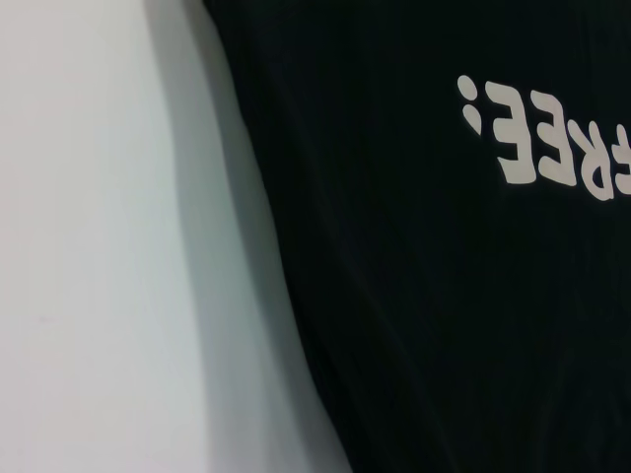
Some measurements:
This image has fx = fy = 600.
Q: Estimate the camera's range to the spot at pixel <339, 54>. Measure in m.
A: 0.248 metres
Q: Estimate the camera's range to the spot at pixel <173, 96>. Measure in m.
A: 0.209 metres
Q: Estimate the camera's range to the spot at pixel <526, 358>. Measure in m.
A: 0.270 metres
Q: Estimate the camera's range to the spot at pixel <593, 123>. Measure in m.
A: 0.369 metres
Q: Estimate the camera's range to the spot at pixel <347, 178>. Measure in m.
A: 0.231 metres
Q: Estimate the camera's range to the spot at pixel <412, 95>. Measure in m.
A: 0.271 metres
